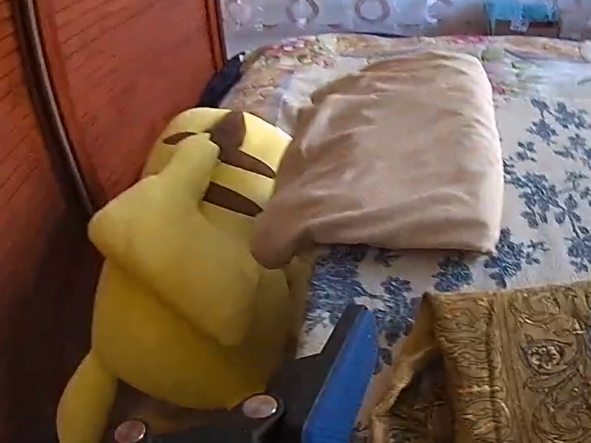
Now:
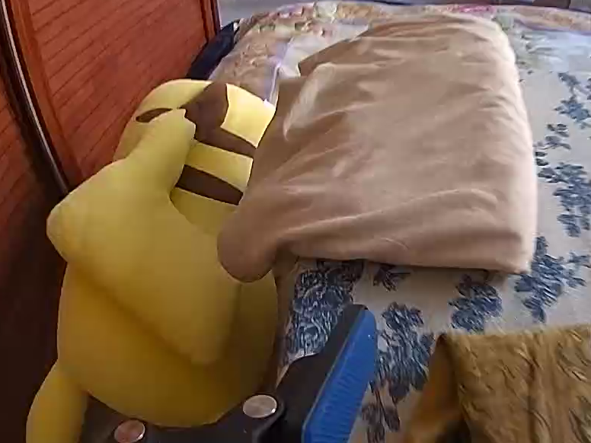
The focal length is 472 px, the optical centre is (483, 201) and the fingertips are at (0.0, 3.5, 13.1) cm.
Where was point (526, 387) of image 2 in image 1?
[485, 326]
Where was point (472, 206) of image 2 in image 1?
[451, 202]
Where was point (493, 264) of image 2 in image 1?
[466, 245]
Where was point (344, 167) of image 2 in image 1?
[351, 175]
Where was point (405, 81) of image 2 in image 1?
[400, 108]
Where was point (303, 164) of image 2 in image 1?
[318, 173]
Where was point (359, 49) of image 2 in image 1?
[361, 82]
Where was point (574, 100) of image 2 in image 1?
[543, 121]
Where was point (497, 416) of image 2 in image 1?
[463, 345]
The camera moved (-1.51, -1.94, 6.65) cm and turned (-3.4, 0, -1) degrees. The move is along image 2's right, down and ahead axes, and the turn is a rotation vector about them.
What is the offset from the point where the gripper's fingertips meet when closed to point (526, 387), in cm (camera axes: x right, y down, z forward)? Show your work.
Match in image 1: (485, 326)
Lens distortion: too large to triangulate
Depth ≈ 15.7 cm
Right of the camera ≈ 1.5 cm
Down from the camera ≈ 6.6 cm
From the fingertips = (right, down, depth) - fingertips = (1.5, 6.6, 15.7) - (0.0, 3.5, 13.1) = (1.5, 3.1, 2.6) cm
Would the fingertips close on that exact spot? no
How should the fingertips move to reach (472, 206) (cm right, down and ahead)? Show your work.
Match in image 1: (451, 202)
Lens distortion: small
Without the rotation = (451, 202) rotated by (3.4, 0, 1) degrees = (451, 173)
Shift in y = 173 - 206 = -33 px
Pixels from centre = 173 - 201 = -28 px
Depth = (focal length * move down - pixels from centre * move ahead) / shift = (472 * (-1.94) - (-28) * 6.65) / (-33) = (-915.68 - (-186.2)) / (-33) = -729.48 / (-33) = 22.1 cm
Right of the camera = (x - centre x) * depth / focal length = (472 - 483) * 22.1 / 472 = -0.5 cm
Down from the camera = (y - centre y) * depth / focal length = (206 - 201) * 22.1 / 472 = 0.2 cm
From the fingertips = (right, down, depth) - fingertips = (-0.5, 0.2, 22.1) - (0.0, 3.5, 13.1) = (-0.5, -3.3, 9.0) cm
Would the fingertips close on that exact spot? no
